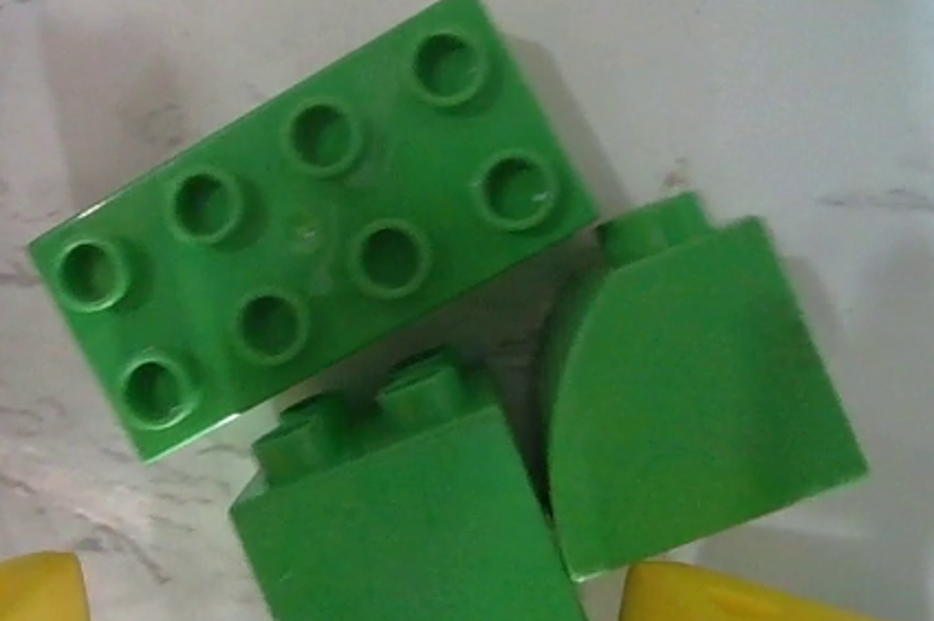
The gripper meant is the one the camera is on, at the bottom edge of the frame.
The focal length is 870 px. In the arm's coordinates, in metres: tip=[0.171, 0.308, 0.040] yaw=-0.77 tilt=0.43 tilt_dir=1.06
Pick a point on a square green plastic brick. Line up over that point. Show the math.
Square green plastic brick: at (426, 604)
Spot straight below the gripper: (355, 603)
Offset right in the picture ≈ 0.007 m
Offset up in the picture ≈ 0.001 m
Picture right, in the arm's axes = (cos(yaw), sin(yaw)) = (cos(-0.77), sin(-0.77)) = (0.718, -0.696)
Picture up, in the arm's axes = (-sin(yaw), cos(yaw)) = (0.696, 0.718)
Move = offset right · picture right + offset up · picture up = 0.007 · (0.718, -0.696) + 0.001 · (0.696, 0.718) = (0.006, -0.004) m
New position = tip + move = (0.171, 0.308) + (0.006, -0.004) = (0.177, 0.304) m
Length of the move = √(0.006² + (-0.004)²) = 0.007 m
Lined up already (within 0.02 m)? 0.007 < 0.02, so yes
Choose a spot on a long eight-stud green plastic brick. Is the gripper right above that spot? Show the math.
Long eight-stud green plastic brick: at (307, 230)
Spot straight below the gripper: (355, 603)
Offset right in the picture ≈ -0.007 m
Offset up in the picture ≈ 0.040 m
Picture right, in the arm's axes = (cos(yaw), sin(yaw)) = (cos(-0.77), sin(-0.77)) = (0.718, -0.696)
Picture up, in the arm's axes = (-sin(yaw), cos(yaw)) = (0.696, 0.718)
Move = offset right · picture right + offset up · picture up = -0.007 · (0.718, -0.696) + 0.040 · (0.696, 0.718) = (0.023, 0.034) m
New position = tip + move = (0.171, 0.308) + (0.023, 0.034) = (0.194, 0.342) m
Length of the move = √(0.023² + 0.034²) = 0.041 m
Lined up (within 0.02 m)? 0.041 ≥ 0.02, so no
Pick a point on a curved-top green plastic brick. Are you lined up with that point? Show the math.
Curved-top green plastic brick: at (694, 395)
Spot straight below the gripper: (355, 603)
Offset right in the picture ≈ 0.034 m
Offset up in the picture ≈ 0.024 m
Picture right, in the arm's axes = (cos(yaw), sin(yaw)) = (cos(-0.77), sin(-0.77)) = (0.718, -0.696)
Picture up, in the arm's axes = (-sin(yaw), cos(yaw)) = (0.696, 0.718)
Move = offset right · picture right + offset up · picture up = 0.034 · (0.718, -0.696) + 0.024 · (0.696, 0.718) = (0.041, -0.006) m
New position = tip + move = (0.171, 0.308) + (0.041, -0.006) = (0.212, 0.302) m
Length of the move = √(0.041² + (-0.006)²) = 0.041 m
Lined up (within 0.02 m)? 0.041 ≥ 0.02, so no
